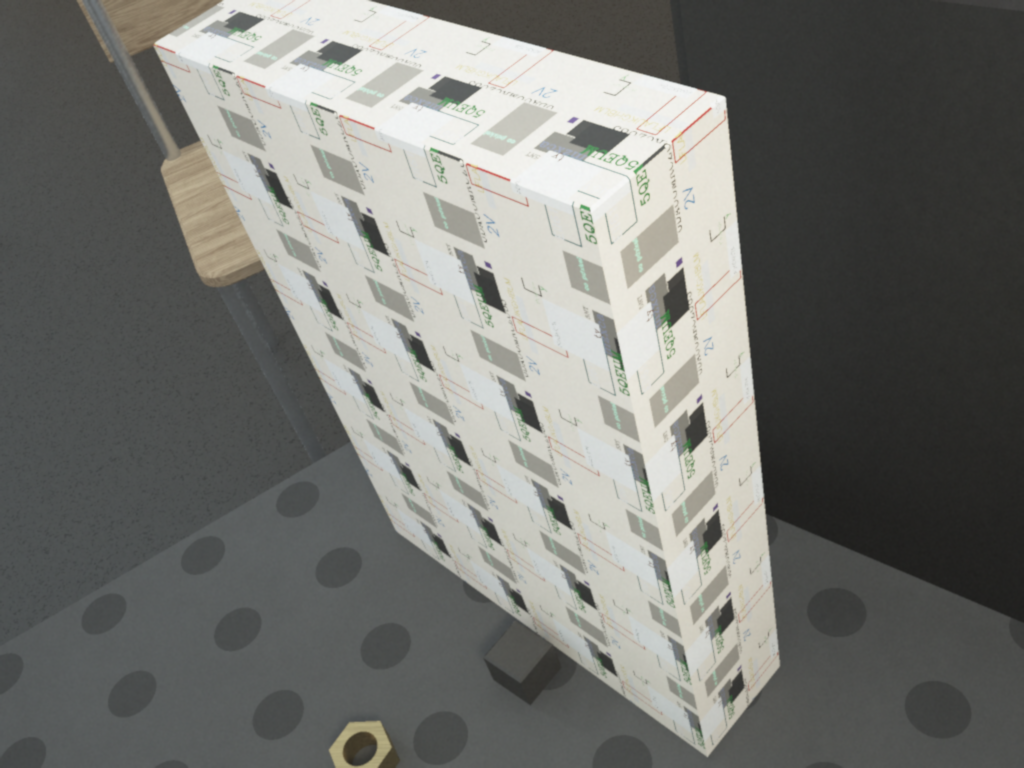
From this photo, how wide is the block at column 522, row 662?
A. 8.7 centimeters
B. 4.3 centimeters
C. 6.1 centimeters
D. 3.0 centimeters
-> D. 3.0 centimeters
